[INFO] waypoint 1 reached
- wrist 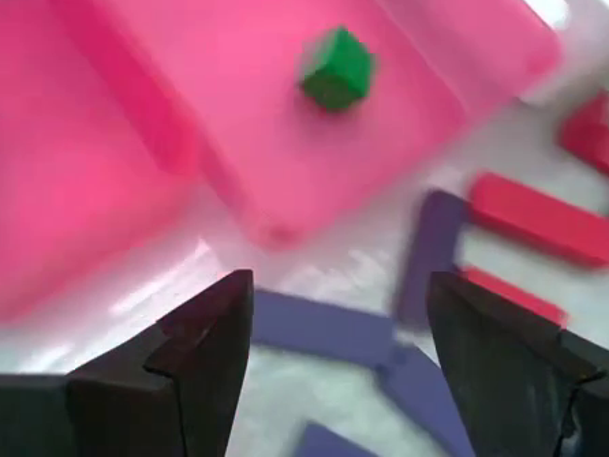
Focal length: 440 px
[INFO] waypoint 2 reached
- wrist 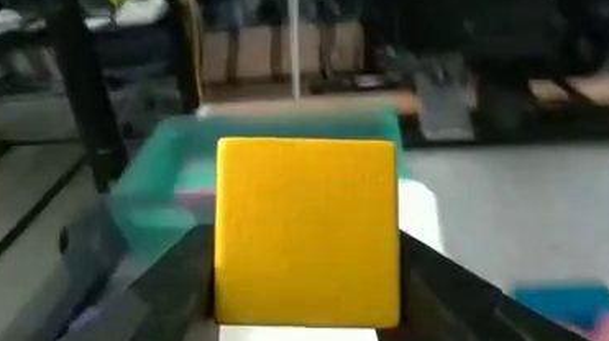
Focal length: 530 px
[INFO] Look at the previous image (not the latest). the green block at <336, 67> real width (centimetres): 4.2
